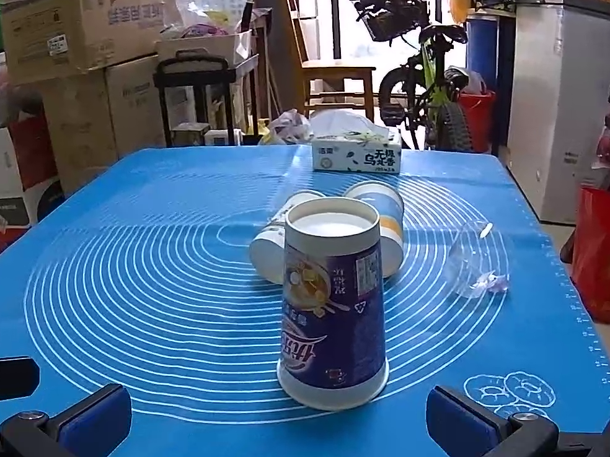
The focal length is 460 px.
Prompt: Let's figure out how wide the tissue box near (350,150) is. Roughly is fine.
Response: about 0.06 meters

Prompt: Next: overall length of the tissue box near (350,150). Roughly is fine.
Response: about 0.13 meters

